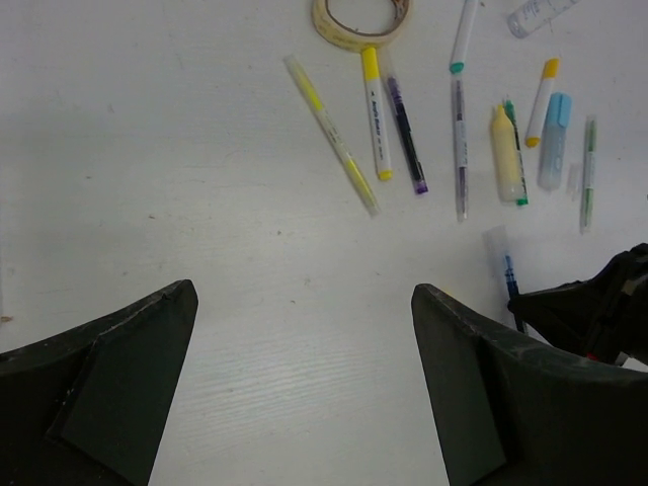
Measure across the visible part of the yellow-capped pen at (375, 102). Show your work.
True span: about 12.2 cm
Endpoints: (369, 47), (385, 179)
Span in the image = sqrt((385 - 369)^2 + (179 - 47)^2) = 133 px
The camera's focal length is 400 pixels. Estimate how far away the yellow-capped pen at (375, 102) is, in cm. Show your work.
Distance = focal length * true span / span in the image = 400 * 12.2 / 133 = 36.7 cm
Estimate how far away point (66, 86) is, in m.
0.269
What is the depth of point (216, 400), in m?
0.284
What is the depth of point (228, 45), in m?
0.317
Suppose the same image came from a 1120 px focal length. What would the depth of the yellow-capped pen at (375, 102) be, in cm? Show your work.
Distance = focal length * true span / span in the image = 1120 * 12.2 / 133 = 102.7 cm
